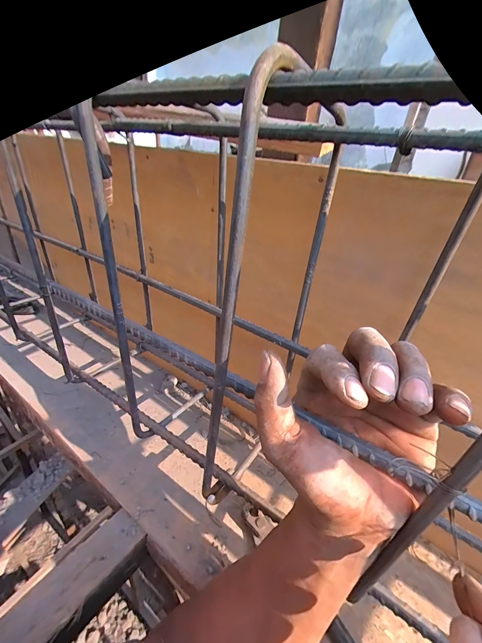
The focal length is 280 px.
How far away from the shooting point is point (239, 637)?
204mm

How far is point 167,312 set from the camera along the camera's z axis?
48.4cm

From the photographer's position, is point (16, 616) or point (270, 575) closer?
point (270, 575)

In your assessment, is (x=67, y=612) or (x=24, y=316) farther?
(x=24, y=316)

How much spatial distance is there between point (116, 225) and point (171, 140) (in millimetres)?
246

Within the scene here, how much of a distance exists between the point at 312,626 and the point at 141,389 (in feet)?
1.364

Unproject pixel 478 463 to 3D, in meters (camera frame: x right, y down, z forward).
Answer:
(0.105, 0.063, 0.122)

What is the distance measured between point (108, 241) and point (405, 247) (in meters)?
0.260

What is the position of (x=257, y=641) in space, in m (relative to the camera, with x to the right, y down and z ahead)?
(0.012, 0.228, 0.197)

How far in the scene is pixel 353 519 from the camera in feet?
0.517

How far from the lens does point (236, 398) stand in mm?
402

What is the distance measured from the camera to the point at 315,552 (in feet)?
0.586

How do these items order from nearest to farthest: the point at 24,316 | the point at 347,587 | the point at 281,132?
1. the point at 347,587
2. the point at 281,132
3. the point at 24,316

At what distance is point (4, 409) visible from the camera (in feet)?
6.242

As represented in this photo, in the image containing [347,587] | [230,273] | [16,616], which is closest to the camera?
[230,273]

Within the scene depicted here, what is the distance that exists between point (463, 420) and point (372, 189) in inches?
7.87

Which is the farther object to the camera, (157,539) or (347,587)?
(157,539)

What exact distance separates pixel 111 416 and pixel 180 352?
0.315 metres

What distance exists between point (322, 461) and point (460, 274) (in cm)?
20.4

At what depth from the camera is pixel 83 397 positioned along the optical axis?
0.490m

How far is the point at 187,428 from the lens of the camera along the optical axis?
18.21 inches

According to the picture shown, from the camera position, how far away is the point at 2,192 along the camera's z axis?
0.777 metres

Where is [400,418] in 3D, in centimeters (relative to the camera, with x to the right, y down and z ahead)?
(9.8, 5.9, 16.9)
